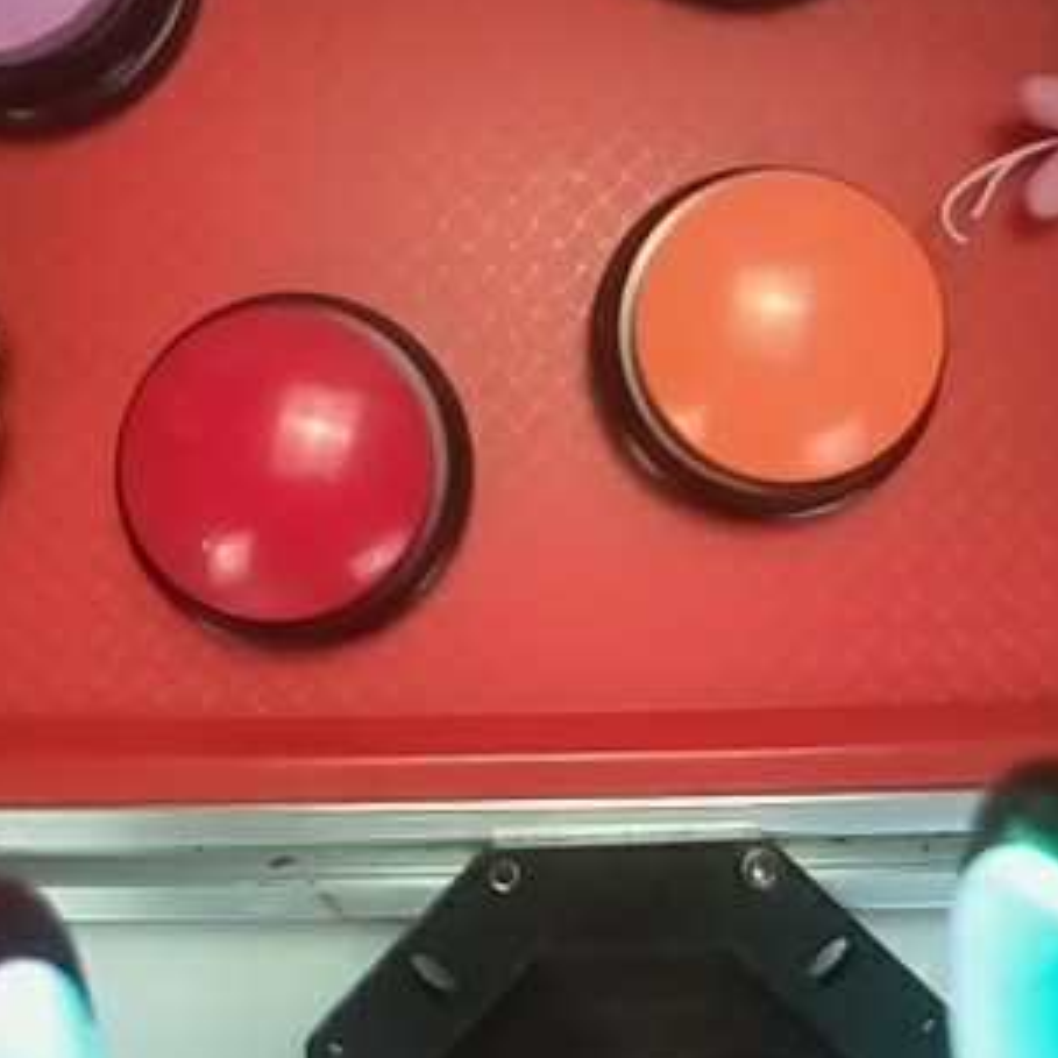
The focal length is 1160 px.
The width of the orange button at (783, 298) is 8cm.
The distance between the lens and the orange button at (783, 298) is 26cm.
